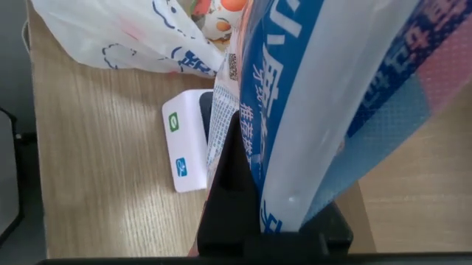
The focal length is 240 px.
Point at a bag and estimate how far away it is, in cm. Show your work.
Position in the image: (116, 34)
Edges: (49, 27), (206, 39)
Apparent span = √((206 - 49)² + (39 - 27)²) = 157 px
Physical span ≈ 13.4 cm
Depth = focal length × physical span / apparent span = 240 × 13.4 / 157 = 20.5 cm
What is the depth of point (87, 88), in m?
0.224
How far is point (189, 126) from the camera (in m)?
0.221
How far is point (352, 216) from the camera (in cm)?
43.1
